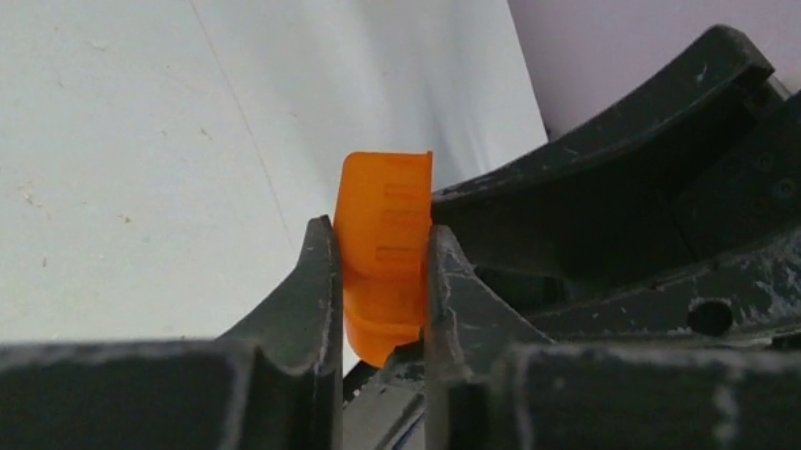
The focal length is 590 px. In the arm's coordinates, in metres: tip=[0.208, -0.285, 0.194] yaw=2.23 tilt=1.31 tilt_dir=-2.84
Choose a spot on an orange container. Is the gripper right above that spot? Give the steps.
Orange container: at (382, 222)
Where the gripper would land: (66, 276)
Offset right in the picture ≈ -0.014 m (measured parallel to the ground, though from here the point appears right of the landing spot)
Offset up in the picture ≈ 0.002 m
Picture right, in the arm's axes = (cos(yaw), sin(yaw)) = (cos(2.23), sin(2.23)) = (-0.612, 0.790)
Picture up, in the arm's axes = (-sin(yaw), cos(yaw)) = (-0.790, -0.612)
Move = offset right × picture right + offset up × picture up = -0.014 × (-0.612, 0.790) + 0.002 × (-0.790, -0.612) = (0.007, -0.012) m
New position = tip + move = (0.208, -0.285) + (0.007, -0.012) = (0.215, -0.297) m
Length of the move = √(0.007² + (-0.012)²) = 0.014 m
Lined up (within 0.02 m)? 0.014 < 0.02, so yes
